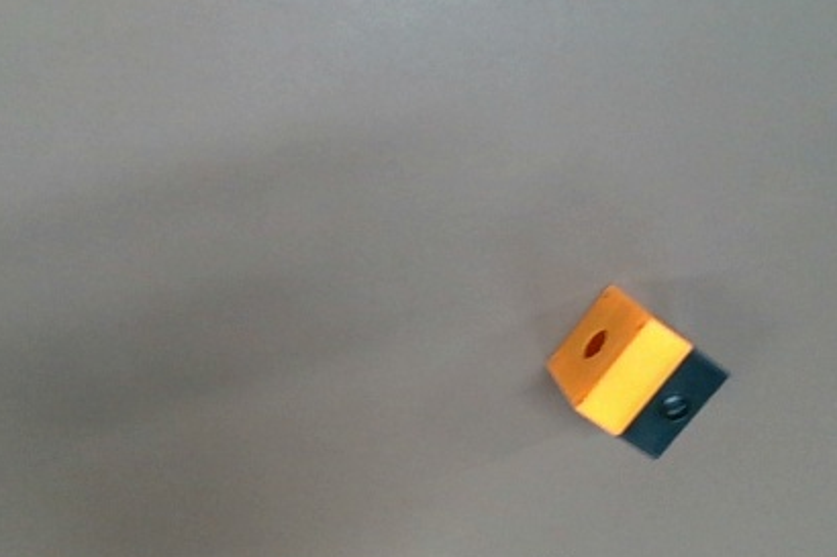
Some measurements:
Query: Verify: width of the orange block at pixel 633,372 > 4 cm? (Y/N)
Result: Y
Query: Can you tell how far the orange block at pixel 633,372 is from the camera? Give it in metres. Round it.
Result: 0.47 m
